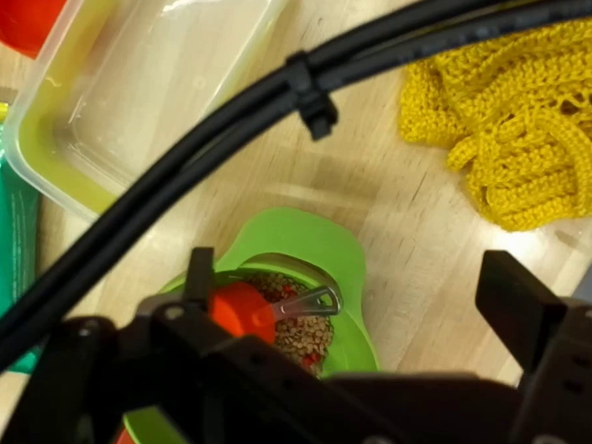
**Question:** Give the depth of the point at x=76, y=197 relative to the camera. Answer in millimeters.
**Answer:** That's 343 millimeters.

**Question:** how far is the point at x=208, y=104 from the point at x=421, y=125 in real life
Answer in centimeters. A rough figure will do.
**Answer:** Approximately 16 centimeters.

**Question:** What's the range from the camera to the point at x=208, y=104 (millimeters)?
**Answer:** It's 373 millimeters away.

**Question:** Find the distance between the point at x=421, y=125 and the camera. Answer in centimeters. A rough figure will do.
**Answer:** Roughly 36 centimeters from the viewpoint.

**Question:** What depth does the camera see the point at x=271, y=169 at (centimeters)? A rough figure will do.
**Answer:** The point at x=271, y=169 sits about 38 centimeters away.

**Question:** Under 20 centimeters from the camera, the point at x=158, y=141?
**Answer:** No

